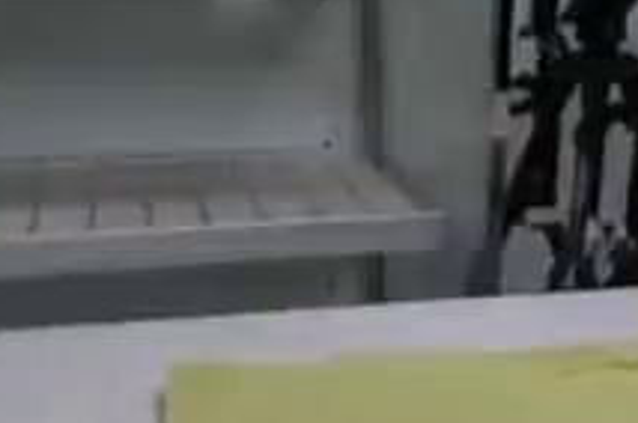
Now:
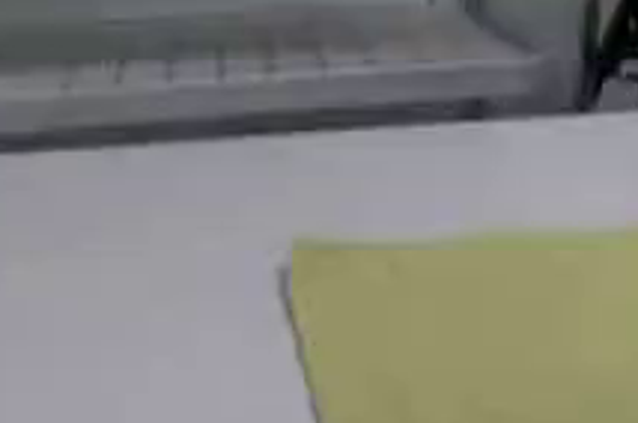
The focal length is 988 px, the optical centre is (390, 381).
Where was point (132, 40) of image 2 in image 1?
out of view
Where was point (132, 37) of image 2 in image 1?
[0, 178]
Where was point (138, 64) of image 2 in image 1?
[2, 209]
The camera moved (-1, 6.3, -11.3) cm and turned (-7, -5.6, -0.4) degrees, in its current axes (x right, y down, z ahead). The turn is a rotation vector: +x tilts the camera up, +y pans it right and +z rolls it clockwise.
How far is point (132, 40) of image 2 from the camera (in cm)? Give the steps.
Same point in image 1: out of view, so can't triangulate
Estimated depth ≈ 125.9 cm
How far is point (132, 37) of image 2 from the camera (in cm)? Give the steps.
Same point in image 1: (0, 178)
Lens distortion: small
Corrected for the turn = (0, 178) rotated by (7, 5.6, 0.4) degrees = (99, 55)
Disparity in x = 99 - 132 = -33 px
Pixels from centre = 99 - 390 = -291 px
Depth = (focal length × move right - pixels from centre × move ahead) / disparity = (988 × (-1) - (-291) × (-11.3)) / (-33) = (-988 - 3288.3) / (-33) = -4276.3 / (-33) = 129.6 cm
